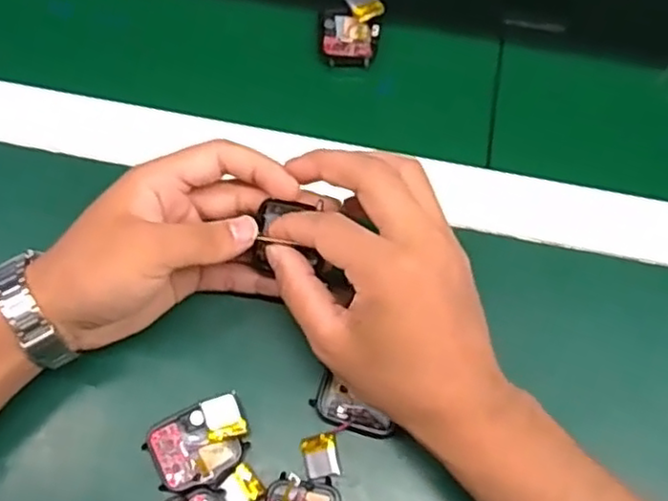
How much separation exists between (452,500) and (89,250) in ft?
0.706

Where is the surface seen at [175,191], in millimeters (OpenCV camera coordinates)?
(-78, -28, 324)

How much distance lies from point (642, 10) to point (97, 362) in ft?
3.969

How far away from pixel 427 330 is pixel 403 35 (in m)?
0.235

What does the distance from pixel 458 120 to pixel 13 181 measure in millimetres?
277

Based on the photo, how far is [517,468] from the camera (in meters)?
0.283

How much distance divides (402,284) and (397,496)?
12.5 centimetres

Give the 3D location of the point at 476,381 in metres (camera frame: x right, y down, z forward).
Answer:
(0.063, 0.059, 0.298)

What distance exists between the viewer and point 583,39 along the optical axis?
1.296 meters

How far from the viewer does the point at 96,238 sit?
30.5 centimetres

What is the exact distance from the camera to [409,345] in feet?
0.929

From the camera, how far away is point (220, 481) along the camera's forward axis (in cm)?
32.6

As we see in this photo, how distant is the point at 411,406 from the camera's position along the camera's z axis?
0.962 feet

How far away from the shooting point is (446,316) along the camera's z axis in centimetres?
29.1

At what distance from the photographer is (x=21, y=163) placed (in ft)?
1.325

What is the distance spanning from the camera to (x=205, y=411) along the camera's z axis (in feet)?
1.086

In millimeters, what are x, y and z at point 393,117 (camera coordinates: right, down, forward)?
(36, -82, 428)

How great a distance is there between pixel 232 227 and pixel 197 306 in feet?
0.208
